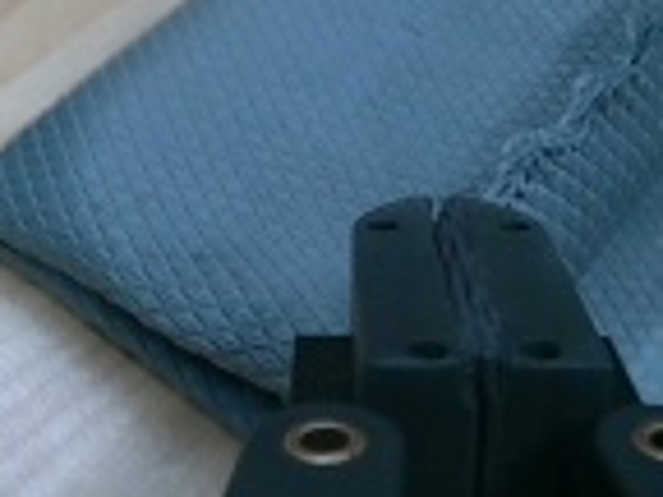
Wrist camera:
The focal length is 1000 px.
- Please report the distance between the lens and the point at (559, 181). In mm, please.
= 131
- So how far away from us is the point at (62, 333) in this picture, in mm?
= 142
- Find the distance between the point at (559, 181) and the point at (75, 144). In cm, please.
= 6.7
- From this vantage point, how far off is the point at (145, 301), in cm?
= 13.1
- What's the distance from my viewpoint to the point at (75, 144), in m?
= 0.141
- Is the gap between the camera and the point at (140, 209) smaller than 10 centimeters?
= no
